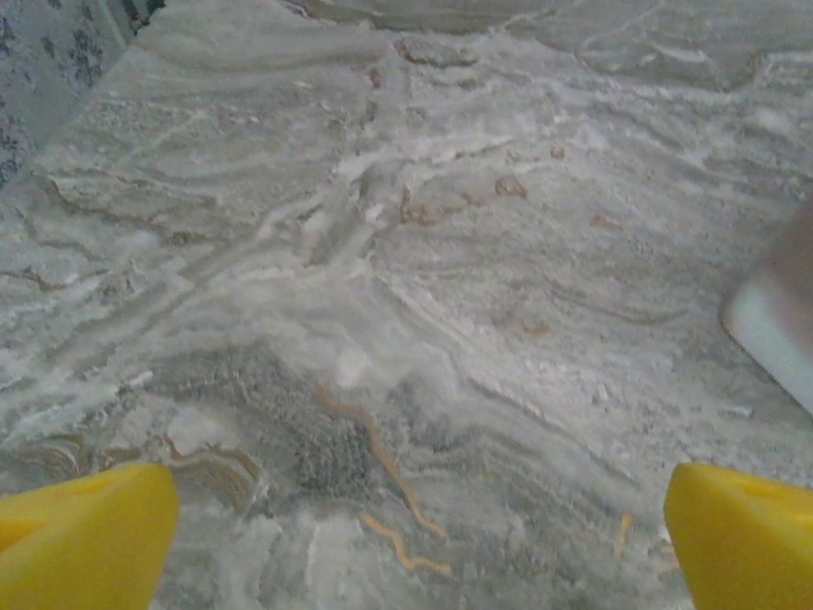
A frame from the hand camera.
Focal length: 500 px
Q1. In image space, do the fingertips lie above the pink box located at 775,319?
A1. No.

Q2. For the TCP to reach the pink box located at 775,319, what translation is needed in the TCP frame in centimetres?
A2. Right 11.0cm, then up 0.2cm, then forward 6.8cm.

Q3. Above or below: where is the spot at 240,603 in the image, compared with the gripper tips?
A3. Below.

